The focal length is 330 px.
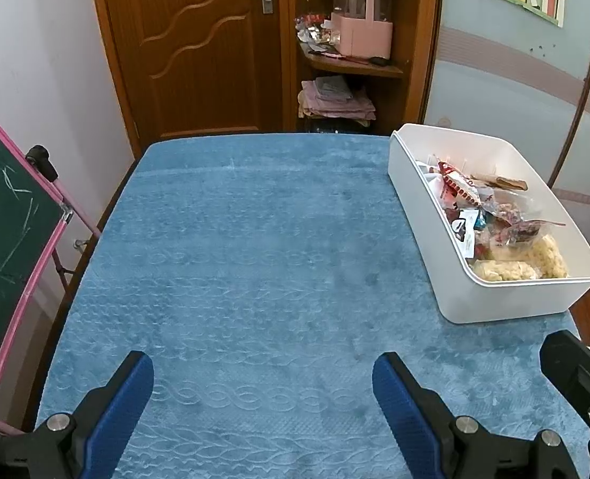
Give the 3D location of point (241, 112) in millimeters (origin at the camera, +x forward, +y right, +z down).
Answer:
(1583, -261, -656)

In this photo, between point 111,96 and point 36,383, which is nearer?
point 36,383

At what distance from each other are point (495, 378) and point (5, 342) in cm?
77.0

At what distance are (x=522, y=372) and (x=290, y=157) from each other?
1.552 ft

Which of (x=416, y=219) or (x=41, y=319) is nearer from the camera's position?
(x=416, y=219)

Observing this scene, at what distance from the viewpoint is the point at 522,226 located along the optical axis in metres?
0.35

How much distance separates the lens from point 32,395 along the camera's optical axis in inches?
28.96

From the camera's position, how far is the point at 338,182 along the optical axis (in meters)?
0.50

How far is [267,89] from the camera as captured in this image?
4.938 ft

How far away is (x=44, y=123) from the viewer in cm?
86.2

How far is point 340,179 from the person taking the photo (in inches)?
19.91

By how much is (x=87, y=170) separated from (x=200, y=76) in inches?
27.51

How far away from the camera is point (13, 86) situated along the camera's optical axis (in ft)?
2.18

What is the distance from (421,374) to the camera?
0.935 ft

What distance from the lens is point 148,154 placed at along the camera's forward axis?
56.6cm

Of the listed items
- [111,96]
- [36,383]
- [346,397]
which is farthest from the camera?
[111,96]

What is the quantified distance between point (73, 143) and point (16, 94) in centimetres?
38.7

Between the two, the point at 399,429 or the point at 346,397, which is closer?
the point at 399,429

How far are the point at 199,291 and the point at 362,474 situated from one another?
9.96 inches

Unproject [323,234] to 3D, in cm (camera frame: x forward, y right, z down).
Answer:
(41.8, 3.7, -0.7)

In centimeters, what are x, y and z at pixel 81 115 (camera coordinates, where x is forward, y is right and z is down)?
(110.3, -88.3, -55.7)

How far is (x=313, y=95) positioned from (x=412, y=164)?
1.00 meters

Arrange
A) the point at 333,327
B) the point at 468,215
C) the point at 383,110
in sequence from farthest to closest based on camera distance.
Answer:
the point at 383,110
the point at 468,215
the point at 333,327
